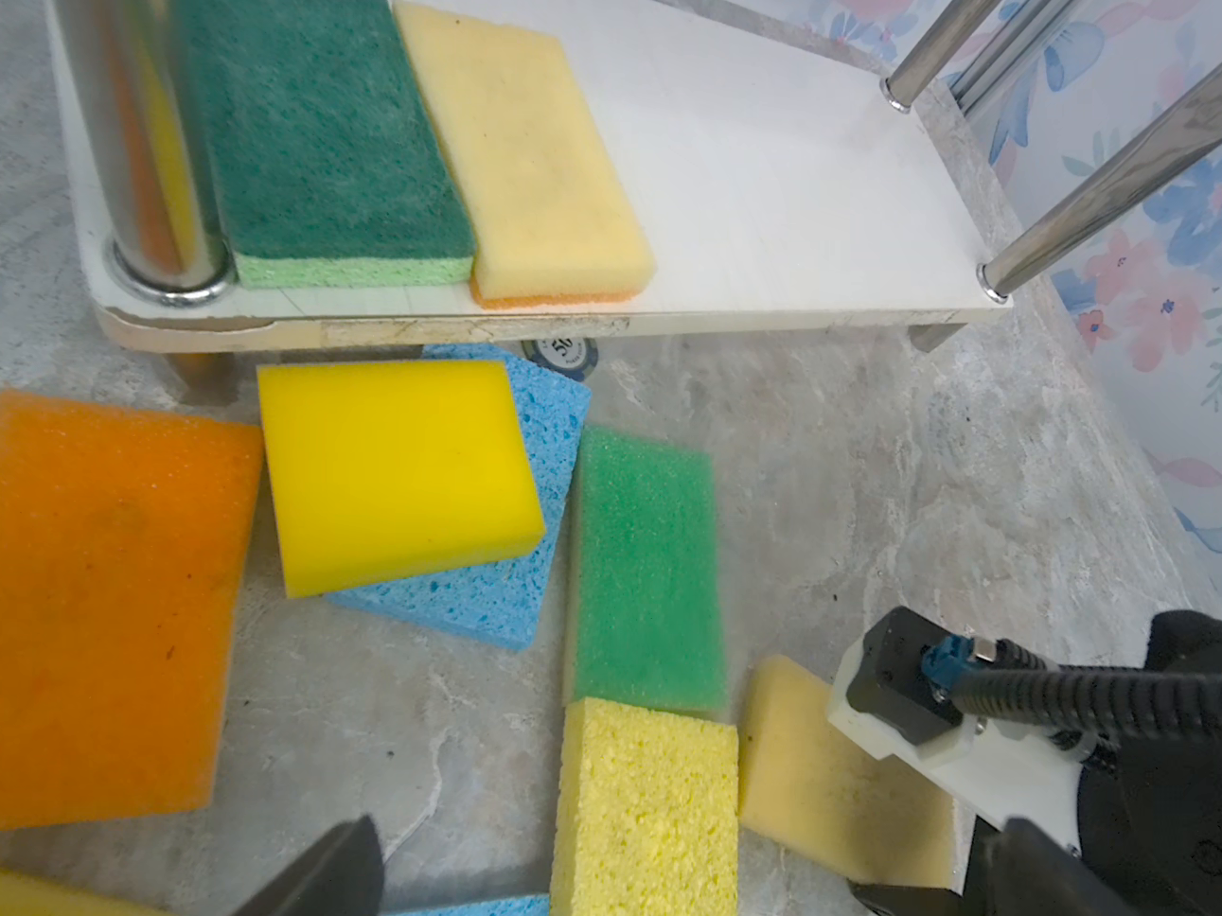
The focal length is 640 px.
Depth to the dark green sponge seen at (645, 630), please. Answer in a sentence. Seen from the camera, the dark green sponge seen at (645, 630) lies at a depth of 268 mm.
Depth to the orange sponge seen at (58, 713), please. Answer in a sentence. Seen from the camera, the orange sponge seen at (58, 713) lies at a depth of 172 mm.
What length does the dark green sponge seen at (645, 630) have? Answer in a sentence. The longest visible dimension of the dark green sponge seen at (645, 630) is 114 mm.
